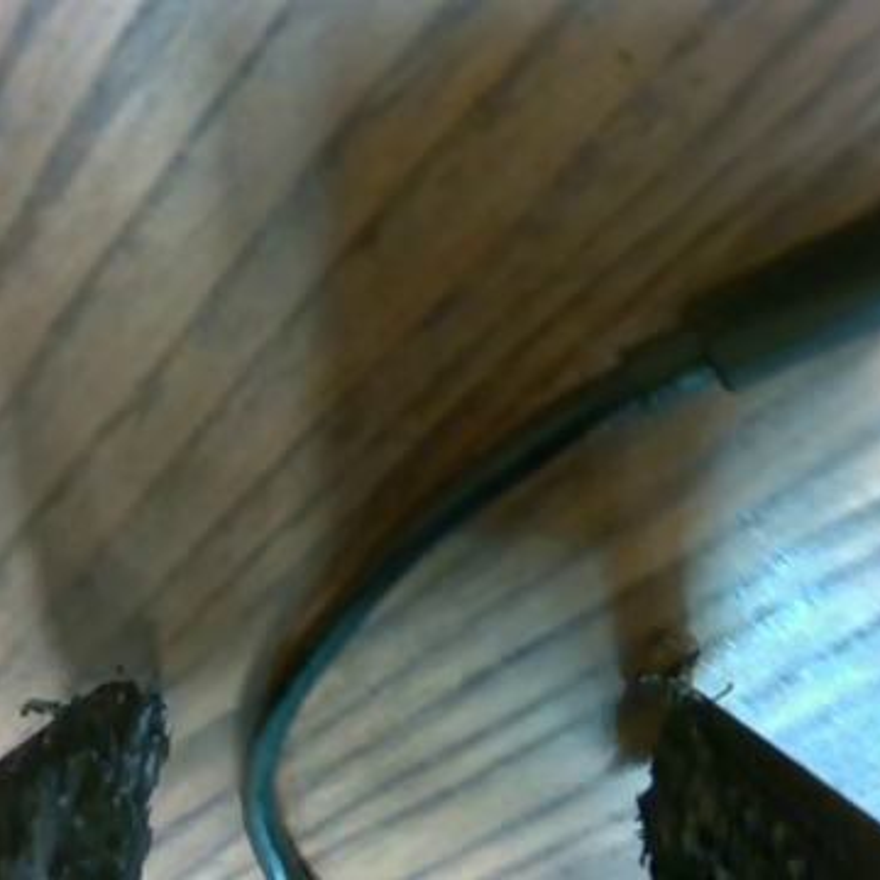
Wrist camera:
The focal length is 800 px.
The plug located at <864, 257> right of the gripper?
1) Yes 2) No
1) Yes

